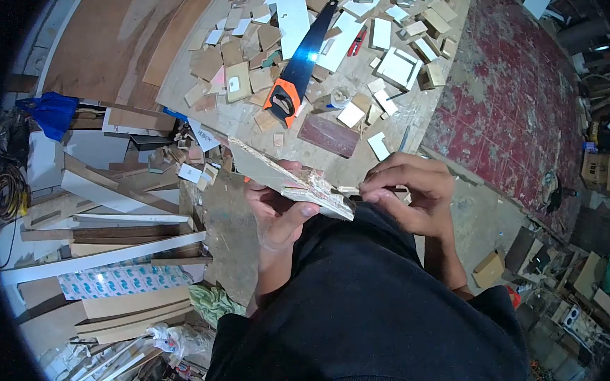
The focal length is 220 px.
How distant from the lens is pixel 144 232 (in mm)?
1223

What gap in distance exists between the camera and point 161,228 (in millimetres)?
1437

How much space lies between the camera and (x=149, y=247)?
1231 mm

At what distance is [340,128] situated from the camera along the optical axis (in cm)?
71.8

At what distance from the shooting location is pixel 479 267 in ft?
4.718

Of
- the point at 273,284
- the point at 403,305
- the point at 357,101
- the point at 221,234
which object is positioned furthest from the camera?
the point at 221,234

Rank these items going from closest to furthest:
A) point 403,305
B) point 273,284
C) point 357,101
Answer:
point 403,305 → point 273,284 → point 357,101

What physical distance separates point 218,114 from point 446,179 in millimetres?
818

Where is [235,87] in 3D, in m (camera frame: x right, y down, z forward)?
(-0.261, -0.377, 0.706)

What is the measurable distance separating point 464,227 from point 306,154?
1.530 meters

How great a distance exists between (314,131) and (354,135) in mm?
138

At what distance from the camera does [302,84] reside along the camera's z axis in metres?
0.679

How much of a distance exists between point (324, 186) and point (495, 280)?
8.012 ft

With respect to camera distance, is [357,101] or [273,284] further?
[357,101]

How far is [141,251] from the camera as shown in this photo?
46.00 inches

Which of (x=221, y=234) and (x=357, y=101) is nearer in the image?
(x=357, y=101)

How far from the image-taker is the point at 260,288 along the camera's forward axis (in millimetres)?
338

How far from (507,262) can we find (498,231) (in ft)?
1.457

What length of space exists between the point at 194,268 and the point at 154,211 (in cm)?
62.3

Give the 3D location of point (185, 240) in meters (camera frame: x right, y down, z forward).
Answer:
(-0.958, 0.394, 1.511)

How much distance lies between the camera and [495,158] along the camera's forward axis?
118.7 centimetres

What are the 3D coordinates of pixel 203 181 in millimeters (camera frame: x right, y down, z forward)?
(-810, -67, 1597)
